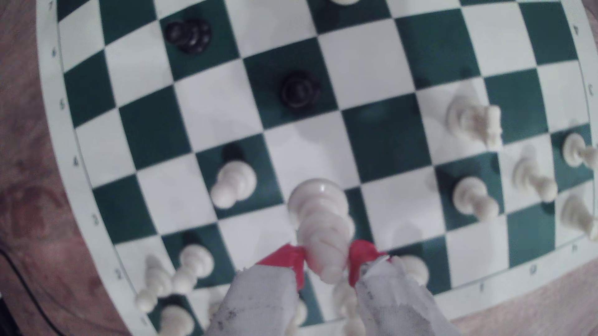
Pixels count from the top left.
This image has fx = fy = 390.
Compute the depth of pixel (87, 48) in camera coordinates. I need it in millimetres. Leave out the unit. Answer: 174
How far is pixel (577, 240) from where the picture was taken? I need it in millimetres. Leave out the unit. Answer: 190
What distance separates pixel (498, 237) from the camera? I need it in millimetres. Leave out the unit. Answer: 191
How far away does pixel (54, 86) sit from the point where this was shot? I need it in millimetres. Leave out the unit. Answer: 179
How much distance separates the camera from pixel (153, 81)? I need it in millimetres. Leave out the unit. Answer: 178
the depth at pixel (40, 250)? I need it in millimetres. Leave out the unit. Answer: 209
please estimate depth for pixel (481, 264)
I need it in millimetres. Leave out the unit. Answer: 195
